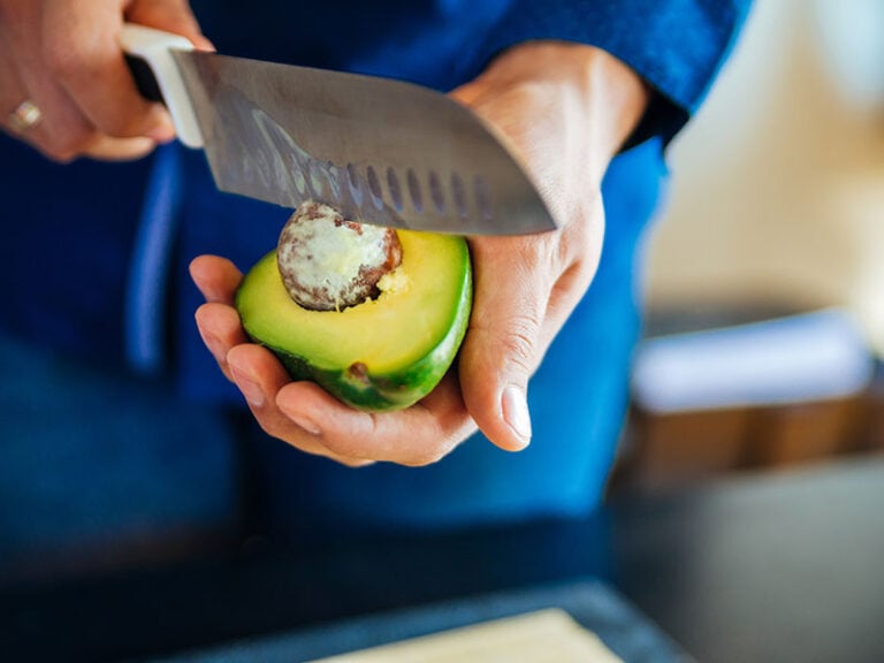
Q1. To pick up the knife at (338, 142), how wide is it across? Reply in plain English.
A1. Looks like 1.7 inches.

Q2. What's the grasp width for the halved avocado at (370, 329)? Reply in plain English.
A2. About 2.9 inches.

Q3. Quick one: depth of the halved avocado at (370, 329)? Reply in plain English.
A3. Close to 19.8 inches.

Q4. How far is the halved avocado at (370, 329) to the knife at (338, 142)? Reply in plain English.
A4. Somewhere around 2.5 inches.

